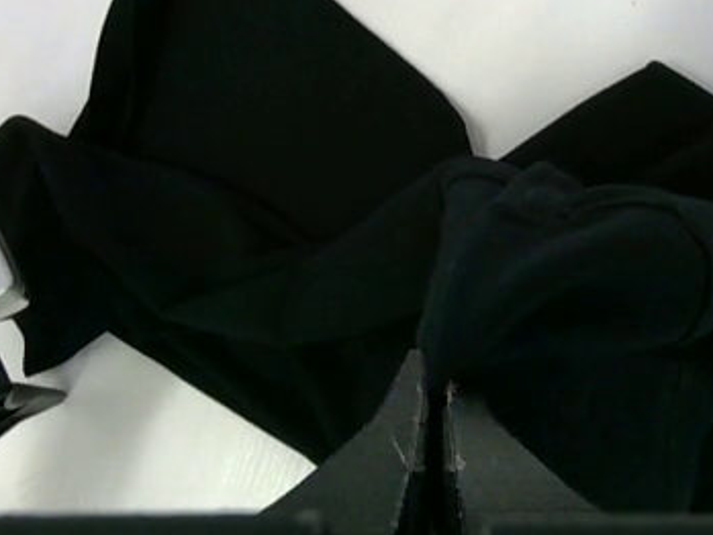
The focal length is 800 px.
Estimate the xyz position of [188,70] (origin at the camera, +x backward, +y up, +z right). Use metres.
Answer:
(-0.502, 0.121, -0.101)

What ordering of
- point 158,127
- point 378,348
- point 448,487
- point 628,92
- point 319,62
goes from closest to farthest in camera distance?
point 448,487 → point 628,92 → point 378,348 → point 319,62 → point 158,127

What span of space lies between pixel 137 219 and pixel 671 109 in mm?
299

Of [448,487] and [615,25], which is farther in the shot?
[615,25]

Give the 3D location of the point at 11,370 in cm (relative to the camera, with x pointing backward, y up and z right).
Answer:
(-54.5, -6.7, -22.3)

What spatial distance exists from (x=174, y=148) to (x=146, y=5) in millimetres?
100

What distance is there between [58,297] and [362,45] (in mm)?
247

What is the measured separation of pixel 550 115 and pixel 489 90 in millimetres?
36

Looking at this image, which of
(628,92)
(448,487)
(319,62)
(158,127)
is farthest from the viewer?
(158,127)

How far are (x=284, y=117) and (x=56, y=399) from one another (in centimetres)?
22.3

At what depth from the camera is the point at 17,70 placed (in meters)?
0.588

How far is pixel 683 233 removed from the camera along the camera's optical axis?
17.7 centimetres

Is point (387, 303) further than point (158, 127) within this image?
No

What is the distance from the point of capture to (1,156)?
20.80 inches

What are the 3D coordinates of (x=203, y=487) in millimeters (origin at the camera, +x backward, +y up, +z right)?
(-457, -122, -84)

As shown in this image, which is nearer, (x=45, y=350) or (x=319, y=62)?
(x=319, y=62)

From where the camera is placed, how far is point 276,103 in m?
0.466

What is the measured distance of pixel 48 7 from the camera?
58.2 cm

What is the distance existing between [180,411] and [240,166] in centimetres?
14.5

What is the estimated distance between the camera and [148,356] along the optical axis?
0.488 metres

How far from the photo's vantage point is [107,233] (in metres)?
0.471

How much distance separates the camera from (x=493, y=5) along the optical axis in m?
0.408

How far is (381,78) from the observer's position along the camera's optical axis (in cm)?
43.2
